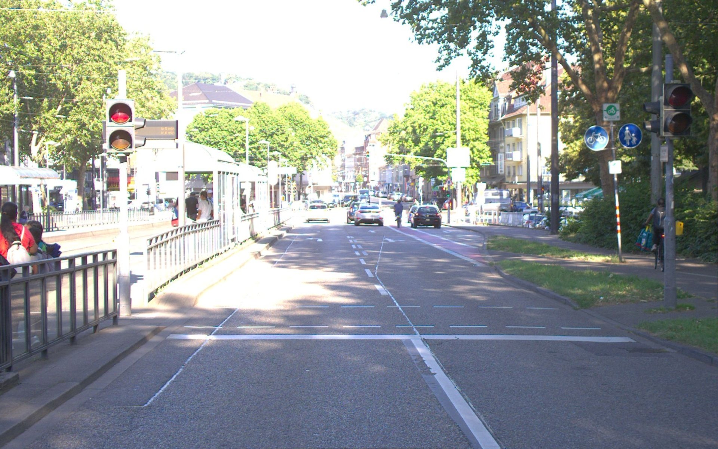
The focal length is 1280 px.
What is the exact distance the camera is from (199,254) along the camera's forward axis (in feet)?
84.4

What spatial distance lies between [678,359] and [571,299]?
768cm

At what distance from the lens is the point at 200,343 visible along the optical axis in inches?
591

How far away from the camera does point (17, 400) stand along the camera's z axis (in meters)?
9.95

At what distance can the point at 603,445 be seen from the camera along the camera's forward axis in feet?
28.5

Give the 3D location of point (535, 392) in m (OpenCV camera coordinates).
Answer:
(1.55, 1.48, 11.09)

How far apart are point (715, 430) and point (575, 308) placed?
11068 mm

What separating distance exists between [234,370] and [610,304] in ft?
30.0

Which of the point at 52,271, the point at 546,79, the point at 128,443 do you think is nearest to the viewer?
the point at 128,443

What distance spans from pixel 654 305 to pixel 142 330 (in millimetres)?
8189

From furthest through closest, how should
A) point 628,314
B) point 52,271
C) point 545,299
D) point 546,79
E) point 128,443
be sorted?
point 546,79 > point 545,299 > point 628,314 > point 52,271 > point 128,443

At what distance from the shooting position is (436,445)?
8.53 metres

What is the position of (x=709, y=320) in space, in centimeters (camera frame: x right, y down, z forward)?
(470, 133, 1706)

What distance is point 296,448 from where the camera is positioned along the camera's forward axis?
8504 millimetres

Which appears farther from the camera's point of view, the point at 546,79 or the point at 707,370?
the point at 546,79

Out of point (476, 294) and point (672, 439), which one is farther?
point (476, 294)

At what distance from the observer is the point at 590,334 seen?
53.4ft

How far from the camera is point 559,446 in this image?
8.52 m

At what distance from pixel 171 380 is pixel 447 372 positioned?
8.73ft

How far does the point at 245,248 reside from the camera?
38558mm

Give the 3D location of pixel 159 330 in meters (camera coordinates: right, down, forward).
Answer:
(-2.42, 1.35, 15.76)

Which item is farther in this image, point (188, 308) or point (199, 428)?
point (188, 308)

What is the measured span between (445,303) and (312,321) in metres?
3.63
